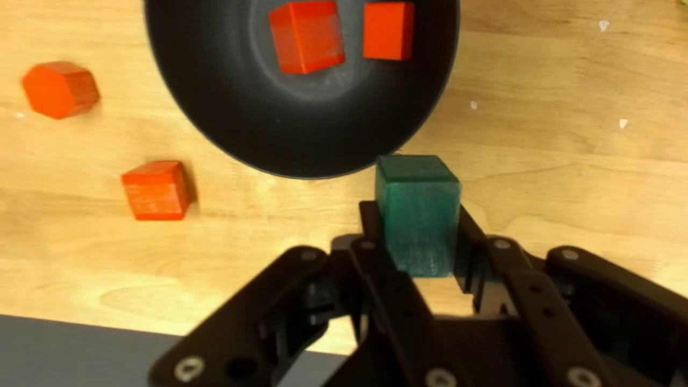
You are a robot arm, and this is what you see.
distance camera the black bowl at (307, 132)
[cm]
Approximately 28.3 cm.
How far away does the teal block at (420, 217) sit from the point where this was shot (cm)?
It's 14.2 cm away.
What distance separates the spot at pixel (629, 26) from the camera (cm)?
About 25.5 cm from the camera.
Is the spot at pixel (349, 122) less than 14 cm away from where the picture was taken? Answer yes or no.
no
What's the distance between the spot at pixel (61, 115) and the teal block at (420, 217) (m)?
I get 0.279 m.
